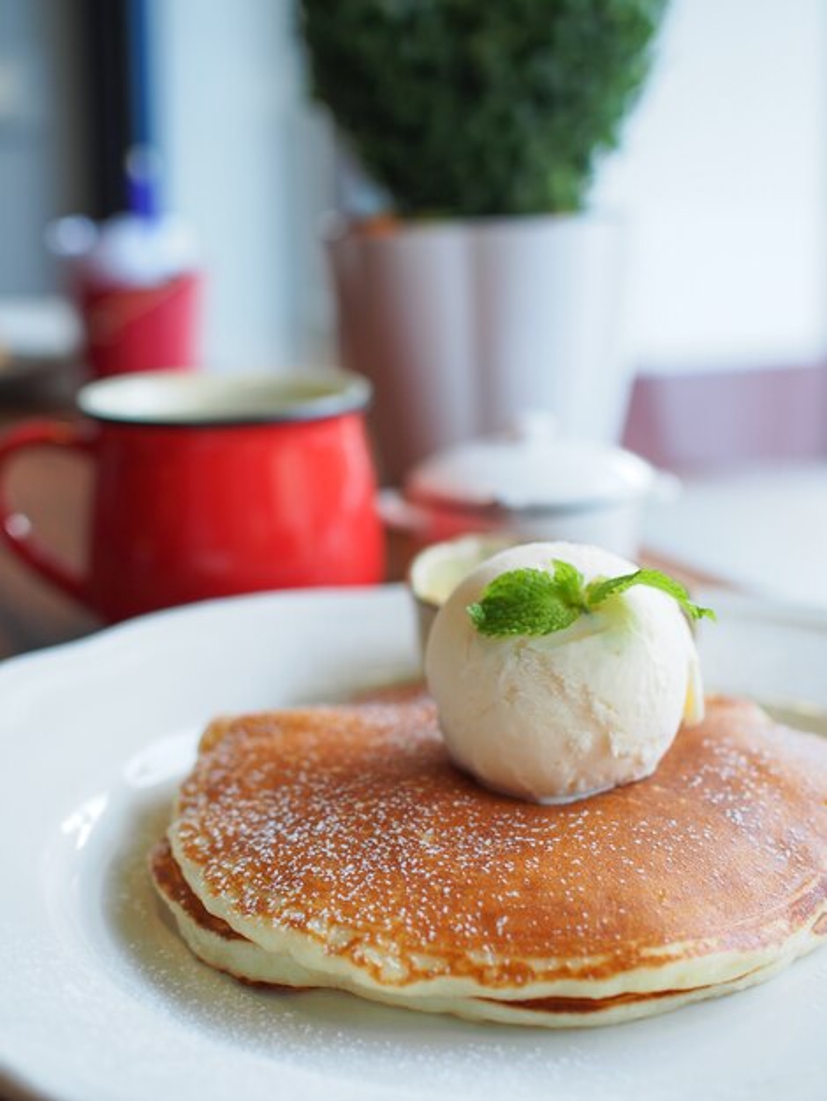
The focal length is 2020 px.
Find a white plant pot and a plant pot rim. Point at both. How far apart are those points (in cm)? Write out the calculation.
White plant pot: at (484, 329), depth ≈ 76.8 cm
Plant pot rim: at (460, 224), depth ≈ 77.1 cm
Offset across the image ≈ 4.2 cm
Depth offset = 77.1 - 76.8 = 0.3 cm
Total distance = √(offset across the image² + depth offset²) = √(4.2² + 0.3²) = 4.2 cm
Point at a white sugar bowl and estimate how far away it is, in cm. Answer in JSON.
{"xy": [530, 489], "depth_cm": 66.0}
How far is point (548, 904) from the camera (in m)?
0.473
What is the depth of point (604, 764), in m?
0.508
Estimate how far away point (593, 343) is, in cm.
77.9
